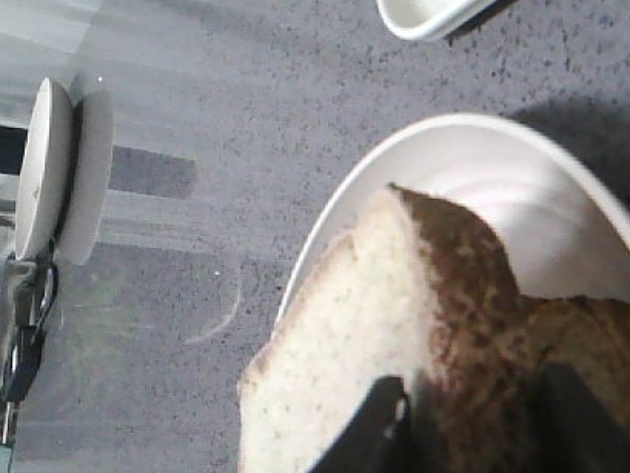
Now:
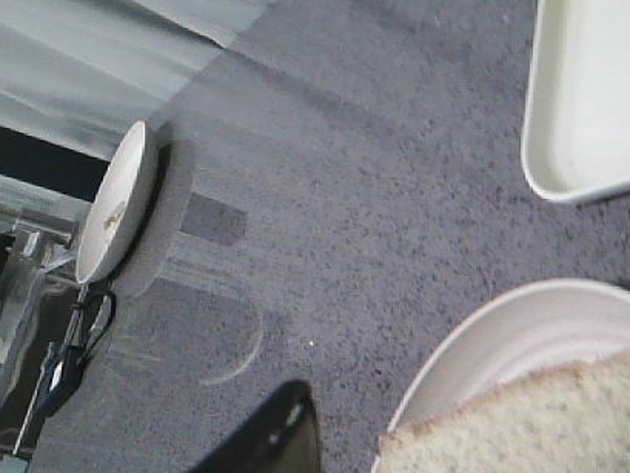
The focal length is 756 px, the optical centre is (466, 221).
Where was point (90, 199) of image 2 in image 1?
[19, 172]
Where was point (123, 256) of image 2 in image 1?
[56, 224]
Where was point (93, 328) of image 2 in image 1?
[43, 305]
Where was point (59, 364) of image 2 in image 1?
[15, 346]
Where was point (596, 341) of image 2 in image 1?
[477, 193]
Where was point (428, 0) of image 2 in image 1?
out of view
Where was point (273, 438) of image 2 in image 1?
on the gripper
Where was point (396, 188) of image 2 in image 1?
[275, 80]
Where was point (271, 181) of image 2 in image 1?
[167, 108]
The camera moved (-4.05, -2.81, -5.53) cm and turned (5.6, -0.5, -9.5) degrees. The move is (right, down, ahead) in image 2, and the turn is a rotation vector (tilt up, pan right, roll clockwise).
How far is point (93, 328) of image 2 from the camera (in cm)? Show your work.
Same point in image 1: (43, 305)
Lens distortion: small
Without the rotation = (43, 305) rotated by (-5.6, 0.5, 9.5) degrees = (33, 308)
Parallax in x = 33 − 93 = -60 px
Pixels from centre = 33 − 466 = -433 px
Depth = (focal length × move right − pixels from centre × move ahead) ÷ parallax = (756 × (-4.05) − (-433) × (-5.53)) ÷ (-60) = (-3061.8 − 2394.49) ÷ (-60) = -5456.29 ÷ (-60) = 90.9 cm
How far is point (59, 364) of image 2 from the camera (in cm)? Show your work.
Same point in image 1: (15, 346)
Lens distortion: small
Without the rotation = (15, 346) rotated by (-5.6, 0.5, 9.5) degrees = (-4, 345)
Parallax in x = -4 − 59 = -63 px
Pixels from centre = -4 − 466 = -470 px
Depth = (focal length × move right − pixels from centre × move ahead) ÷ parallax = (756 × (-4.05) − (-470) × (-5.53)) ÷ (-63) = (-3061.8 − 2599.1) ÷ (-63) = -5660.9 ÷ (-63) = 89.9 cm
